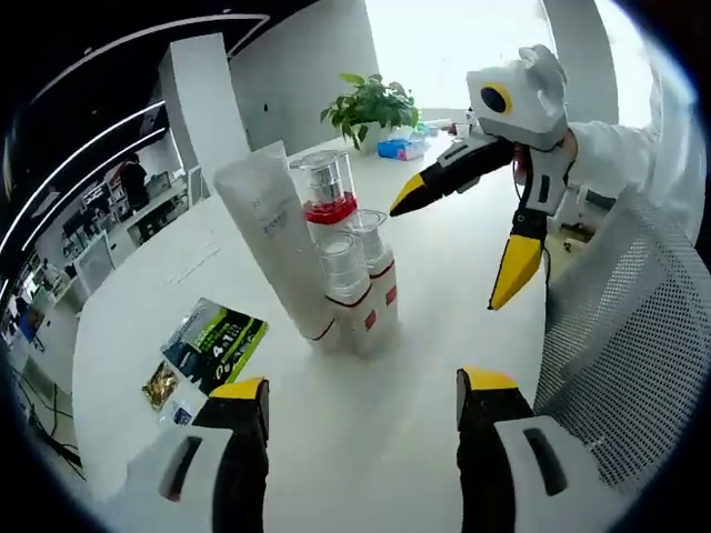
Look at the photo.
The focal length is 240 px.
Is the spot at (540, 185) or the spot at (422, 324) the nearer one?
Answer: spot at (540, 185)
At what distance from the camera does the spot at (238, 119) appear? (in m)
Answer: 2.195
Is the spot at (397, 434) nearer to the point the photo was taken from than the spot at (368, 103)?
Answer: yes
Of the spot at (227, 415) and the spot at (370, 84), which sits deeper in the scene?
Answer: spot at (370, 84)
